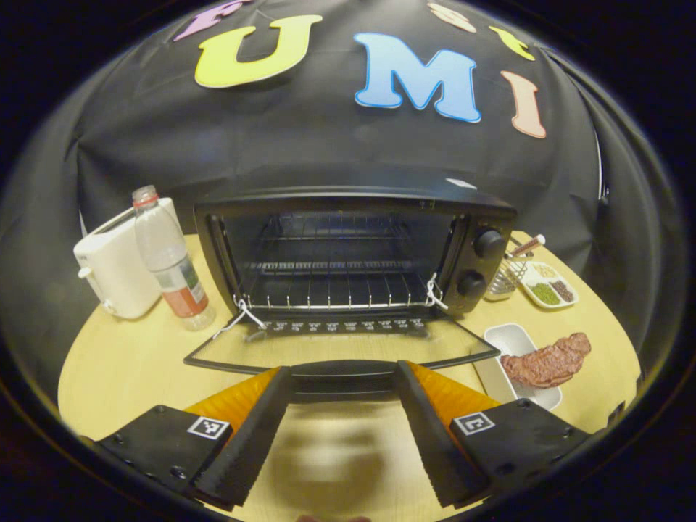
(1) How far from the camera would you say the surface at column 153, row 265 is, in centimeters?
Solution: 20.2 centimeters or so.
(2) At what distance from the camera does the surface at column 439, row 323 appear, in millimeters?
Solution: About 296 millimeters from the camera.
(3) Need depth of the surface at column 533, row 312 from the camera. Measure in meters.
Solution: Looks like 0.310 meters.
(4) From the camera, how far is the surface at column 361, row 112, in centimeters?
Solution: 42.9 centimeters or so.
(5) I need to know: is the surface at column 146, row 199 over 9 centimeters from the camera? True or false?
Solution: true
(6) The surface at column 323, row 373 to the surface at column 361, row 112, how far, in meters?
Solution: 0.556 meters or so.
